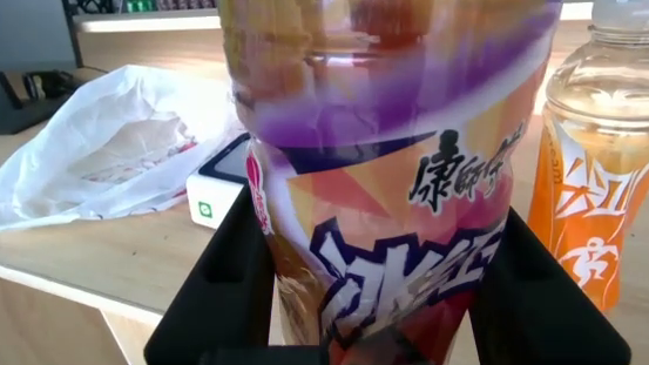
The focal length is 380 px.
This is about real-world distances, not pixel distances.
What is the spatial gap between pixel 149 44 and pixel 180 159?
510 millimetres

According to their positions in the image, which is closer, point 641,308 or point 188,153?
point 641,308

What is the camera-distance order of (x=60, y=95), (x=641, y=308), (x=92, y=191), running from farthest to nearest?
1. (x=60, y=95)
2. (x=92, y=191)
3. (x=641, y=308)

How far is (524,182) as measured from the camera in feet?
1.446

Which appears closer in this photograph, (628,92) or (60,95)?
(628,92)

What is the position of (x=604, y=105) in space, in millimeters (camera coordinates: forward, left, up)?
(197, -147, 41)

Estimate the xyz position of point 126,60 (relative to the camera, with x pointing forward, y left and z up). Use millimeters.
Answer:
(913, 465, 287)

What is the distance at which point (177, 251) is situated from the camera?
40.7cm

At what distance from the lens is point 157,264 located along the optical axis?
394 millimetres

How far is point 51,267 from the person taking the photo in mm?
410

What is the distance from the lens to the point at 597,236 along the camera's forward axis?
0.228 metres

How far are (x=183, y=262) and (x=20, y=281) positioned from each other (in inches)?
6.74

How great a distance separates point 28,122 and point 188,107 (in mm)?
418

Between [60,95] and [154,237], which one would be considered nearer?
[154,237]

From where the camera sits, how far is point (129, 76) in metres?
0.625

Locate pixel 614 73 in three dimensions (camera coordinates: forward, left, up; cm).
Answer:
(19.4, -15.0, 5.7)

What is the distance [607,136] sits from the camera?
20.0 cm

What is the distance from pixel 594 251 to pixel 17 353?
1377 millimetres

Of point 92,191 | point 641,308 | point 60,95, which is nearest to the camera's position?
point 641,308

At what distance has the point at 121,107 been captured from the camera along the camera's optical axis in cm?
64.4

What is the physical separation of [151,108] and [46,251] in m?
0.312

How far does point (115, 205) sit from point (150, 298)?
134mm

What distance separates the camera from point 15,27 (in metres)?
0.756
